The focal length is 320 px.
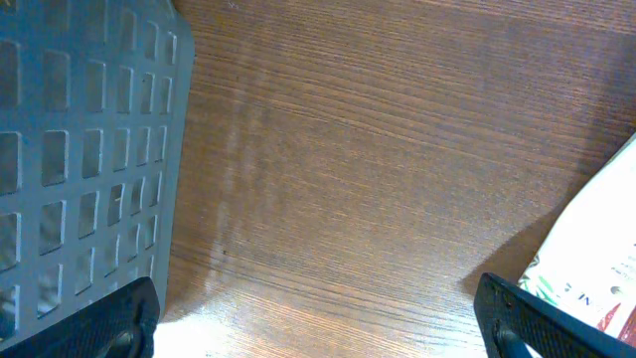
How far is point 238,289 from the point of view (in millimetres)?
318

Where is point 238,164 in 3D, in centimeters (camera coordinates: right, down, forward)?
(-7.5, -1.4, 29.9)

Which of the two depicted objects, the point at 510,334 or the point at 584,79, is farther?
the point at 584,79

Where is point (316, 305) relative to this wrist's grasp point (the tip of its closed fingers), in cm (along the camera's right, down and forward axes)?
(-0.1, 8.5, 20.9)

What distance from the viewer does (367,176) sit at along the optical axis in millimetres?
277

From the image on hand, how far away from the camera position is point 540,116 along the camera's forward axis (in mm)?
245

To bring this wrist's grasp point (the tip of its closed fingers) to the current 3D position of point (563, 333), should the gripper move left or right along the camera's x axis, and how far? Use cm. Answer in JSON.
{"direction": "right", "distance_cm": 4.9}

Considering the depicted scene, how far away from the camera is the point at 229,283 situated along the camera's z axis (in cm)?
31.9

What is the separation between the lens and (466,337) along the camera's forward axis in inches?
11.03

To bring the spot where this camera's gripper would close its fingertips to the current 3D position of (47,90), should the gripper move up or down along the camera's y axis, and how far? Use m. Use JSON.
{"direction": "up", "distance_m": 0.076}

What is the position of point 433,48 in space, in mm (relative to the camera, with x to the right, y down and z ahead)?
(90, -103, 252)

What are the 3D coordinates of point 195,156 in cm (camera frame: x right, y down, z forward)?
(-11.8, -2.2, 30.6)

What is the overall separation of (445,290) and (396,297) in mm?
43

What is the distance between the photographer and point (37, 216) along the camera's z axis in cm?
15.9

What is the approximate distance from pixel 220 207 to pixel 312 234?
0.093m

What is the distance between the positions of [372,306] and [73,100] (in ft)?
0.880

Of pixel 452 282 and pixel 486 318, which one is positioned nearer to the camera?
pixel 486 318

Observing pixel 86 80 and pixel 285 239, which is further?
pixel 285 239

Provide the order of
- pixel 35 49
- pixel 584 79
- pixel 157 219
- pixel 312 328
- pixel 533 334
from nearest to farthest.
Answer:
pixel 533 334 < pixel 35 49 < pixel 584 79 < pixel 157 219 < pixel 312 328

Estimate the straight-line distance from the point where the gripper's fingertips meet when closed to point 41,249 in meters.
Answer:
0.159

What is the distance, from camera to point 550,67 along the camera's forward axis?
0.783ft

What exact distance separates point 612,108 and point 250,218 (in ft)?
0.990

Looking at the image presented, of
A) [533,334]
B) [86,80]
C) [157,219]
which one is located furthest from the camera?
[157,219]

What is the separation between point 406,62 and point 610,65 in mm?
143

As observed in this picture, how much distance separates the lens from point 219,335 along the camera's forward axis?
33.1 cm

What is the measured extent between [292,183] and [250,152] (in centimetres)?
4.8

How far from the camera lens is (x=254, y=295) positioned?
1.035 ft
